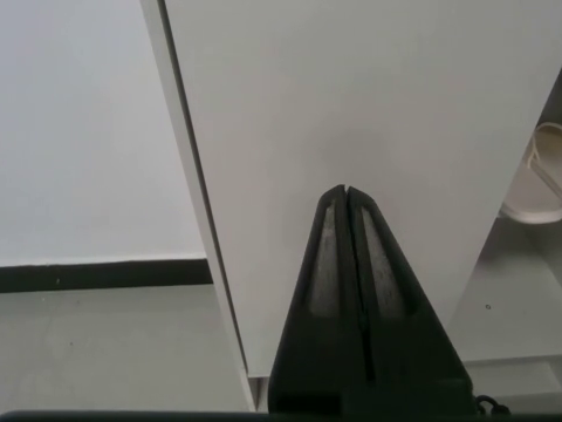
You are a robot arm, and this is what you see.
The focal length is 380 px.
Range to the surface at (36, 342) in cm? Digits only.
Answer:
80.6
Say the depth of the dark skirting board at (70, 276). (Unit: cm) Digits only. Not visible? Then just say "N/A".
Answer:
86.4
